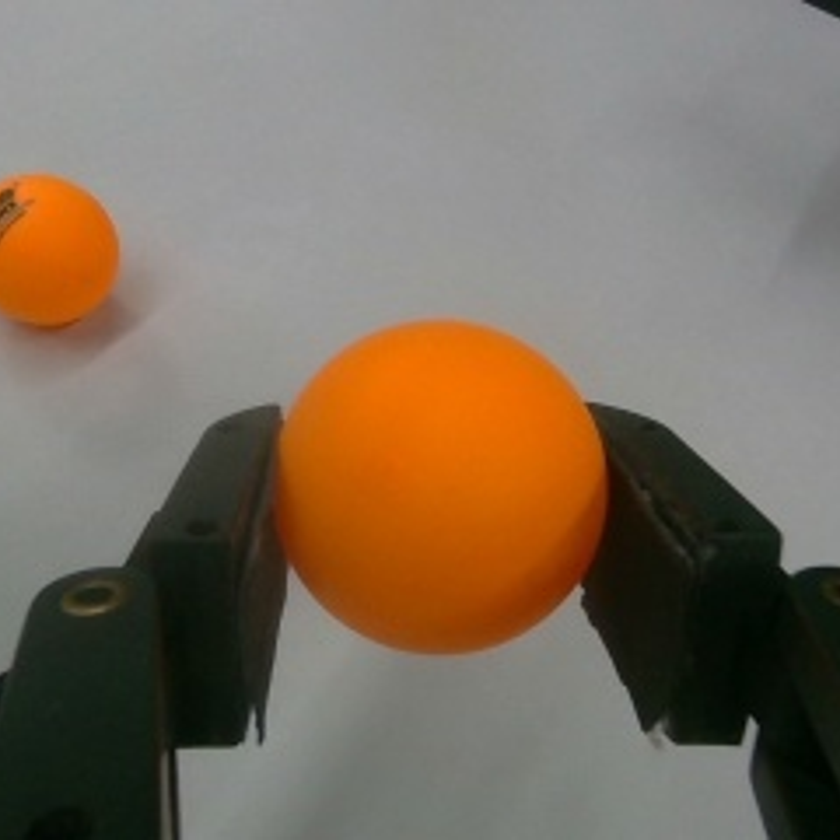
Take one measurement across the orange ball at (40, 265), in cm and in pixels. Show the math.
True size ~ 3.8 cm
Endpoints: (40, 176), (40, 323)
Size in pixels = 323 - 176 = 147 px
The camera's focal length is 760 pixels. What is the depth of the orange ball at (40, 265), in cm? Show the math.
Distance = focal length * true size / size in pixels = 760 * 3.8 / 147 = 19.6 cm
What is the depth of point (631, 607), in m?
0.073
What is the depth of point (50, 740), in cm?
5.3
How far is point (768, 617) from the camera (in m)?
0.063
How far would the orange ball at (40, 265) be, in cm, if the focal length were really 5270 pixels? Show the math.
Distance = focal length * true size / size in pixels = 5270 * 3.8 / 147 = 136.2 cm
